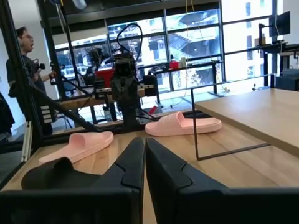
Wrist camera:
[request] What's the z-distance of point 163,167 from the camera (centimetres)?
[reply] 7.5 cm
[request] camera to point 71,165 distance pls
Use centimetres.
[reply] 48.4 cm
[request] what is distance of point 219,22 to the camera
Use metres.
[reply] 3.777 m
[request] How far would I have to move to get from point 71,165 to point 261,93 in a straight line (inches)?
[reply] 18.7 in
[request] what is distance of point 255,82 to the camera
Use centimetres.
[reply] 406.8 cm
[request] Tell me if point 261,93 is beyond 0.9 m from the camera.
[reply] no
